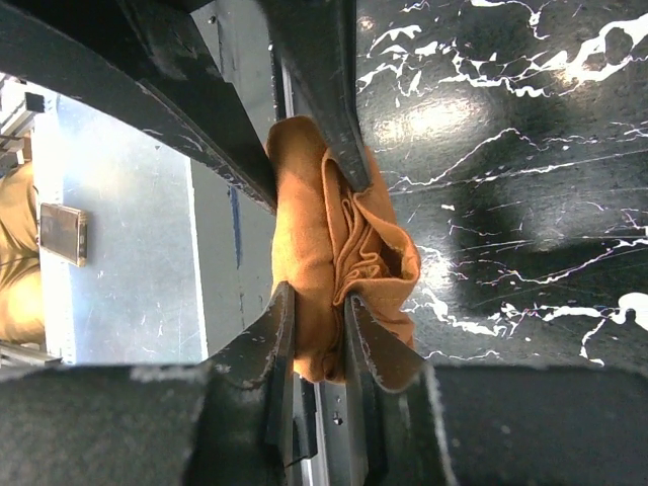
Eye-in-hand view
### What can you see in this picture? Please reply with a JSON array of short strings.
["dark gripper fingers", "folded orange-brown cloth", "black marble-patterned surface", "pale grey surface", "small dark rectangular object", "mustard-coloured fabric"]

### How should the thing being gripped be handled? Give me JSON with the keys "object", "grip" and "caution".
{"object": "folded cloth", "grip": "pinch gently but firmly through several layers", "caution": "avoid snagging or pulling the folds loose"}

### ok so the point at (260, 358) and the point at (529, 74), which one is further away from the camera in this shot
The more distant is the point at (529, 74).

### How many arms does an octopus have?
Eight

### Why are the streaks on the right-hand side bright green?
They're white, not green.

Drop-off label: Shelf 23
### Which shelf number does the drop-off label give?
Shelf 23

### If I'm looking through this camera, how far away is the point at (347, 157)? A rough figure will do.
Roughly 13 cm from the viewpoint.

### Which is closer: the point at (304, 203), the point at (599, 293)?
Closer: the point at (304, 203)

